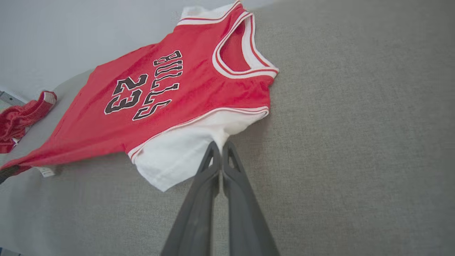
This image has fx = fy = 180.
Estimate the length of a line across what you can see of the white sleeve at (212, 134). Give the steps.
Physical span ≈ 12.7 cm
Endpoints: (141, 174), (252, 113)
Span in the image = √((252 - 141)² + (174 - 113)²) = 127 px
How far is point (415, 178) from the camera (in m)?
0.14
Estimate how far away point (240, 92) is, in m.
0.22
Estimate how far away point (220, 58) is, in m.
0.27
